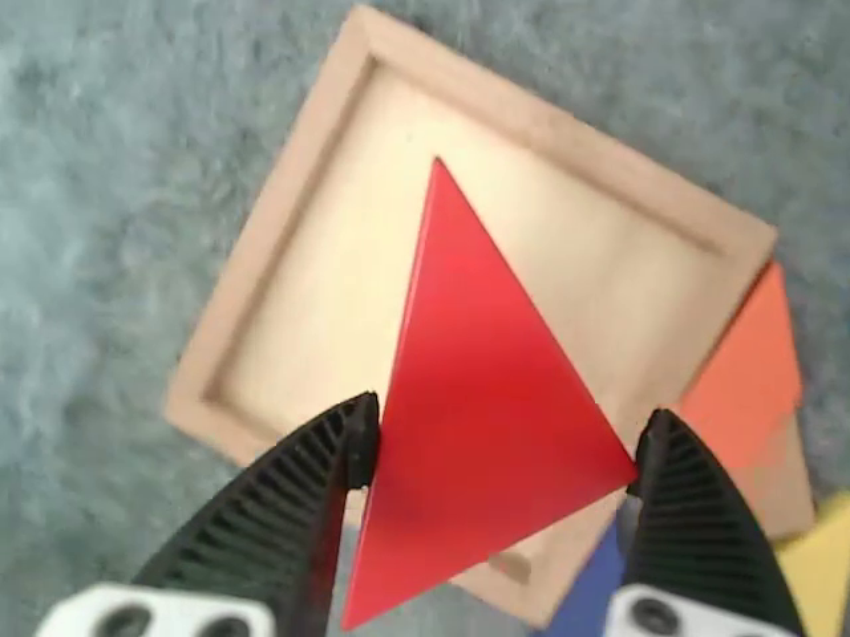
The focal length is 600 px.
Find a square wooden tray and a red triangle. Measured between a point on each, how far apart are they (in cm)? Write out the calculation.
Square wooden tray: pixel (276, 219), depth ≈ 16.4 cm
Red triangle: pixel (465, 345), depth ≈ 10.9 cm
Offset across the image ≈ 5.6 cm
Depth offset = 16.4 - 10.9 = 5.5 cm
Total distance = sqrt(offset across the image^2 + depth offset^2) = sqrt(5.6^2 + 5.5^2) = 7.8 cm
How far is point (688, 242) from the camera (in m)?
0.156
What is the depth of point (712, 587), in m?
0.079
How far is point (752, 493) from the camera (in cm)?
16.0
